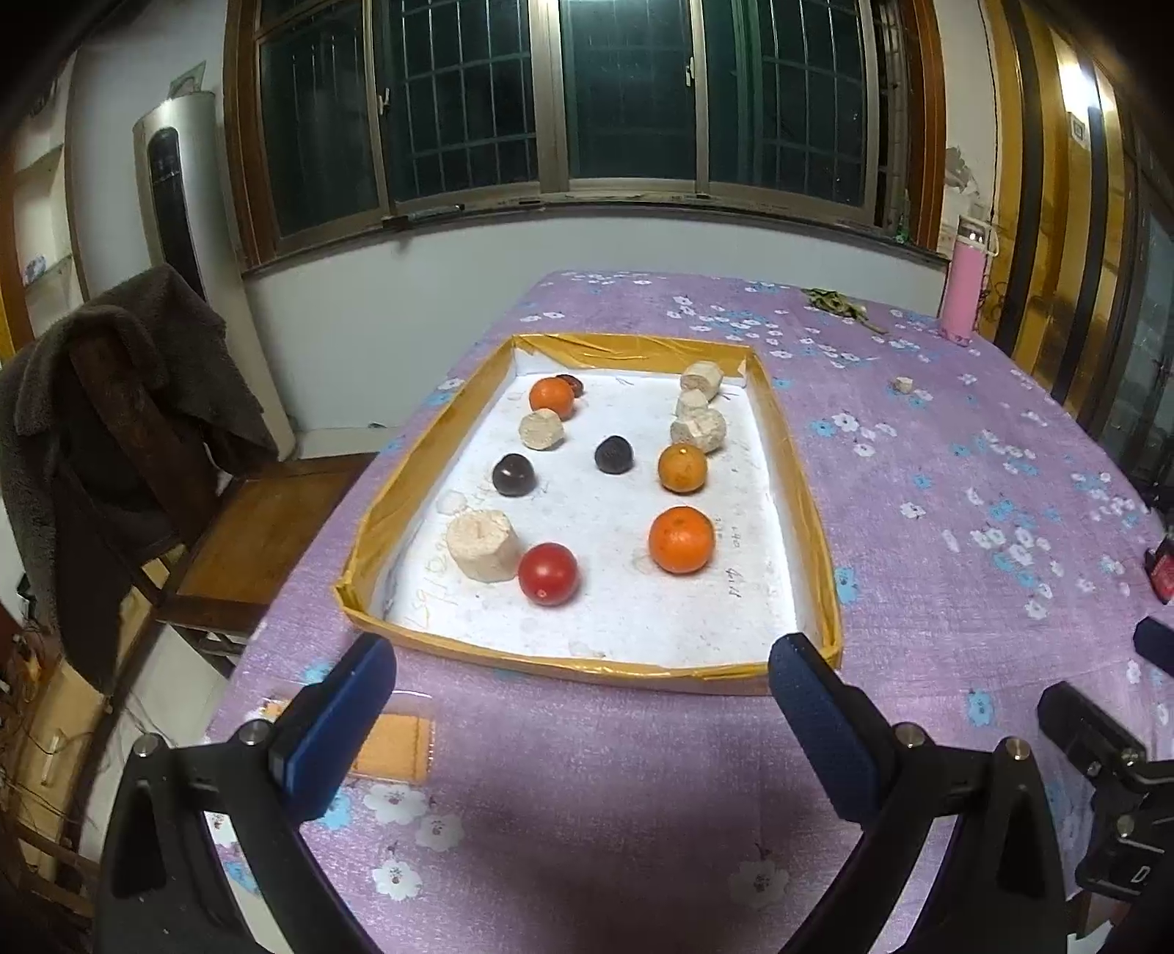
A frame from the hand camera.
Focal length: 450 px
<question>What's the actual width across the pale chunk? Roughly is fine.</question>
<answer>Best guess: 33 millimeters.</answer>
<question>Planning a pinch grasp on the tomato: how wide is it? Roughly is fine.</question>
<answer>My estimate is 29 millimeters.</answer>
<question>Given the pale chunk and the tray, return the one farther from the camera.</question>
<answer>The pale chunk lies farther out.</answer>
<question>The tomato is how far from the camera? Roughly is fine.</question>
<answer>Roughly 205 millimeters.</answer>
<question>distance from the pale chunk at column 481, row 545 to the tray at column 587, row 664? Roughly is fine.</question>
<answer>They're about 88 millimeters apart.</answer>
